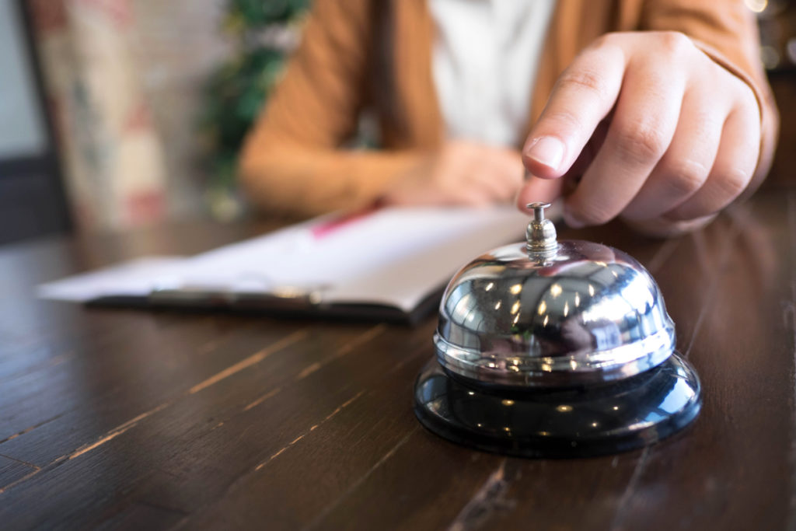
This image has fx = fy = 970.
Side to side, the width of the service bell is about 3in.
Looking through the camera, the black bell base is about 11in away.
In real life, the black bell base is about 3in long.
